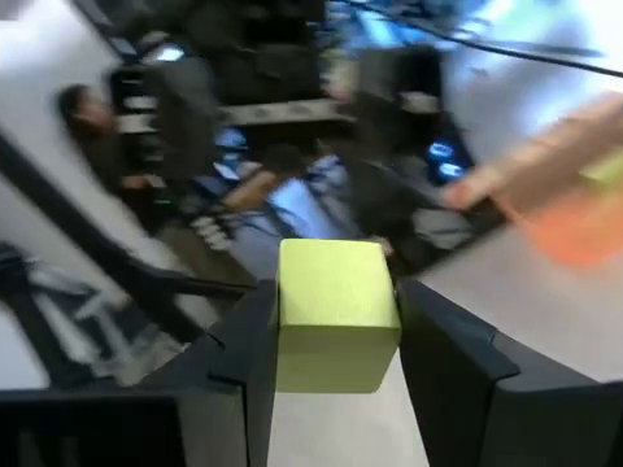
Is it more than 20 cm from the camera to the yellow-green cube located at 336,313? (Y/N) N
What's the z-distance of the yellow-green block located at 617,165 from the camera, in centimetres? Approximately 50.0 cm
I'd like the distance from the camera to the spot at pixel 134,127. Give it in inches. Approximately 8.8 in
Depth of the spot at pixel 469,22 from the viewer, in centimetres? Approximately 415.2 cm
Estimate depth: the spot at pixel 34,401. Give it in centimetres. Approximately 3.5 cm
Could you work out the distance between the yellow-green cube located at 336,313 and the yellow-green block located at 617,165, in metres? Approximately 0.546 m
